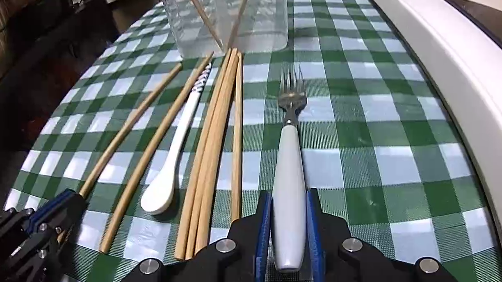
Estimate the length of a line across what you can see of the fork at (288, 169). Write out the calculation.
Real span ≈ 1.6 cm
Edges: (275, 169), (302, 169)
Apparent span = 302 - 275 = 27 px
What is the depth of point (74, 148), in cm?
20.1
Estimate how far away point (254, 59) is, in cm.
27.5
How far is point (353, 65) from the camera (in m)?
0.257
